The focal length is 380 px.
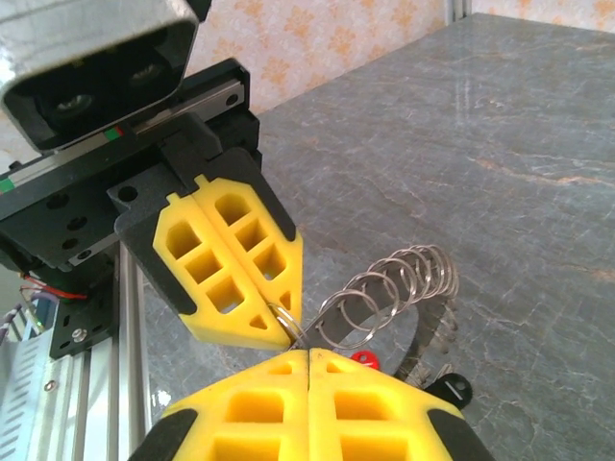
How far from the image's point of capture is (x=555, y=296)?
27.4 cm

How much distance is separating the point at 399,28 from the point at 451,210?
54.8cm

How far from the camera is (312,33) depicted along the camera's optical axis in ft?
2.279

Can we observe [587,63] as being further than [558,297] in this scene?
Yes

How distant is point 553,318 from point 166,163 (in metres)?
0.273

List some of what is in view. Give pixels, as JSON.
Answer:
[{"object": "red tag", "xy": [363, 359]}, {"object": "keyring", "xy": [391, 285]}, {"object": "black tag", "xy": [452, 389]}]

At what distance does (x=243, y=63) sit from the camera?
678mm

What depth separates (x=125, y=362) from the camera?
1.150ft

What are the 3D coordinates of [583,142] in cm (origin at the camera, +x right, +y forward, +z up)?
(27.8, 37.9, 8.7)

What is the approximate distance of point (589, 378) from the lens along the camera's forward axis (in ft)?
0.757

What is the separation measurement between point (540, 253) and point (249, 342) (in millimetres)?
272

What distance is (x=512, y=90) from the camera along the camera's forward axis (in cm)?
48.4

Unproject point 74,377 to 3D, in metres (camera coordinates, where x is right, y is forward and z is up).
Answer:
(-0.225, 0.353, -0.143)

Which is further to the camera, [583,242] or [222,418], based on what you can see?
[583,242]

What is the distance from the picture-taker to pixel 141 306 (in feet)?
1.298

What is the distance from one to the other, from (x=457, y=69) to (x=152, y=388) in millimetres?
580

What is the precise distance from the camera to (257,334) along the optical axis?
0.125m

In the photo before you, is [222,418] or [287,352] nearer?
[222,418]
